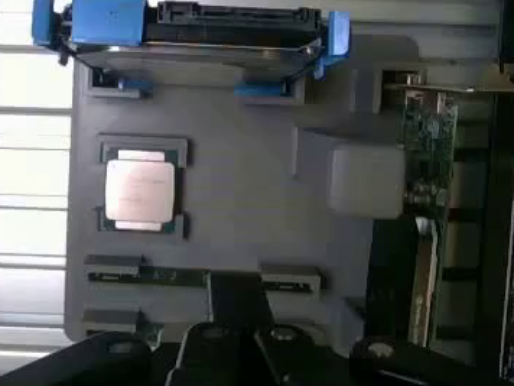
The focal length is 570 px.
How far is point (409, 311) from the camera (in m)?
0.292
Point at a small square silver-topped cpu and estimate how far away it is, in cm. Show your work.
Position in the image: (137, 185)
Opposite edges: (140, 161), (140, 229)
Span in the image = 229 − 161 = 68 px
Real span ≈ 4.2 cm
Distance = focal length × real span ÷ span in the image = 570 × 4.2 ÷ 68 = 35.2 cm
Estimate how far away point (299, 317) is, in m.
0.356
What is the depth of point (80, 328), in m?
0.352
